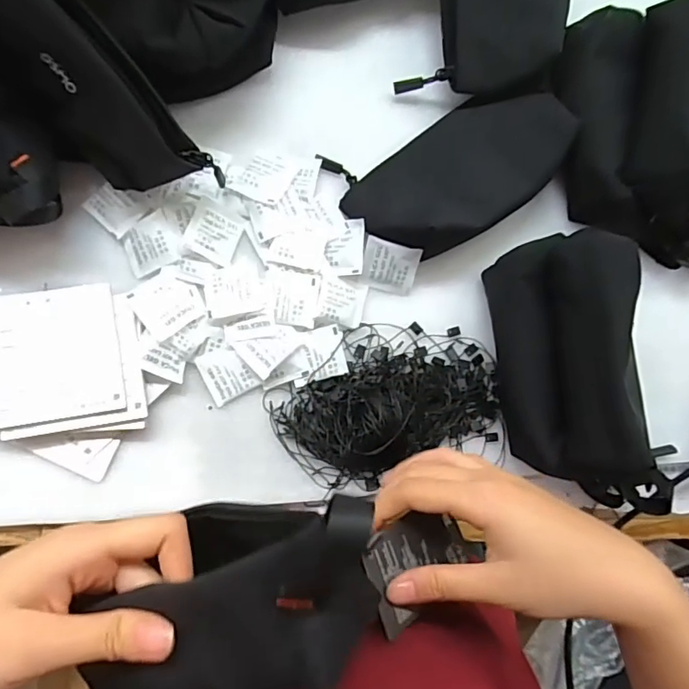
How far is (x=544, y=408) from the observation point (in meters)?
0.37

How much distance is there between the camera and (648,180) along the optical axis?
1.264 ft

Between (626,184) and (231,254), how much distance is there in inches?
12.11

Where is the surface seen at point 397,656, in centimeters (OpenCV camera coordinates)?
(2.7, 16.2, 26.6)

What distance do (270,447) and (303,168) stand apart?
0.724 ft

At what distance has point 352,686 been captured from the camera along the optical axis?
253 millimetres

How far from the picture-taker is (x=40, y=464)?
14.92 inches

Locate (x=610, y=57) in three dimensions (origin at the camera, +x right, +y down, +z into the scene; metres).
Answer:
(0.209, -0.225, 0.401)

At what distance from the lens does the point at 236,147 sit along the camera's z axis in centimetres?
41.0

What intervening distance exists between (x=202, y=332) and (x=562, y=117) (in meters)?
0.32

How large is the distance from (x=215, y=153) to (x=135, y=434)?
228mm

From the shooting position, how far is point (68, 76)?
330 mm

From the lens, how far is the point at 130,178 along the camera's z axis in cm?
36.4

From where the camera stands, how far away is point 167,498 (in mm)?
387

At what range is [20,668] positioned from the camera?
0.20 meters

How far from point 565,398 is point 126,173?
349 millimetres

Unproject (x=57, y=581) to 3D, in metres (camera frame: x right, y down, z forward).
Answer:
(-0.121, 0.099, 0.215)

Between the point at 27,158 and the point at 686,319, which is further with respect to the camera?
the point at 686,319

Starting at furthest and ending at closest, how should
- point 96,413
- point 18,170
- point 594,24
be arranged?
point 594,24 → point 96,413 → point 18,170

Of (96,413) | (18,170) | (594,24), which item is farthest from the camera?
(594,24)

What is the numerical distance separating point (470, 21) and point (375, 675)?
1.415 ft

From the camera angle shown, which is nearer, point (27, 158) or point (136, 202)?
point (27, 158)

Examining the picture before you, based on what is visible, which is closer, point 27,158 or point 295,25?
point 27,158
